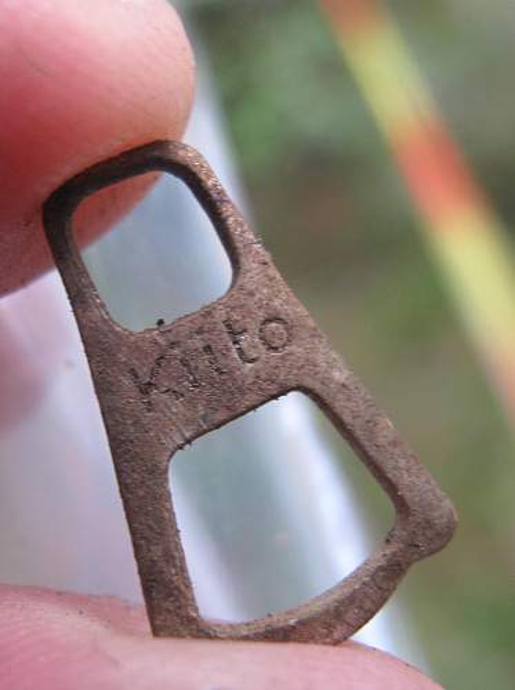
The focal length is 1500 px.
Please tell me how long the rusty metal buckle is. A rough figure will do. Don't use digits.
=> Twenty-six millimetres.
